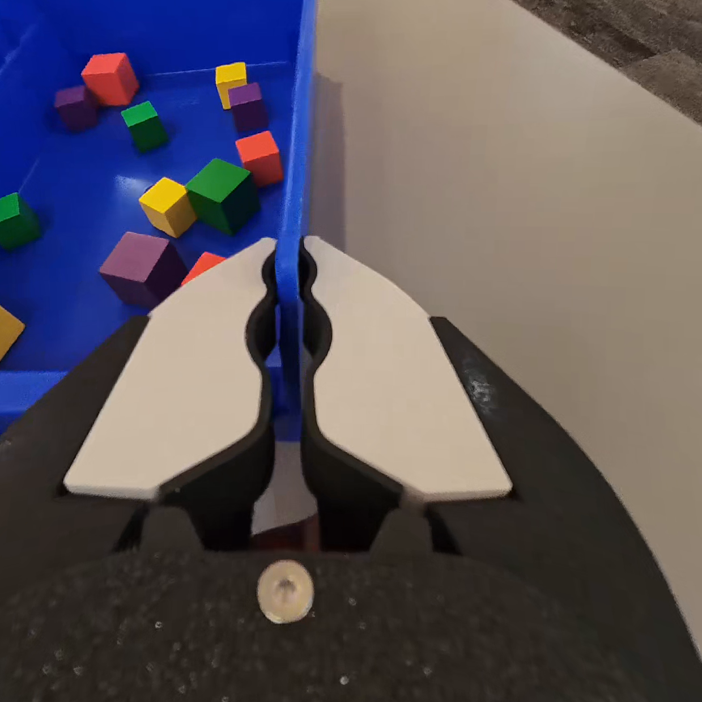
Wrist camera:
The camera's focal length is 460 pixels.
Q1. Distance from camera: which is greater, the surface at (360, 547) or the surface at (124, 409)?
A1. The surface at (360, 547), I'd say.

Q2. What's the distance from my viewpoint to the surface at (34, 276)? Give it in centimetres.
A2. About 22.1 cm from the camera.

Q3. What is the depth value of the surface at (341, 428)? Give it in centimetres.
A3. It's about 7.5 cm away.

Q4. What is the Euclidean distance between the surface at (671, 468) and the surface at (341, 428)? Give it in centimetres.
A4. Around 15.1 cm.

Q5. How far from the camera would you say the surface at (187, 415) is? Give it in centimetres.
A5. The surface at (187, 415) sits about 7.3 cm away.

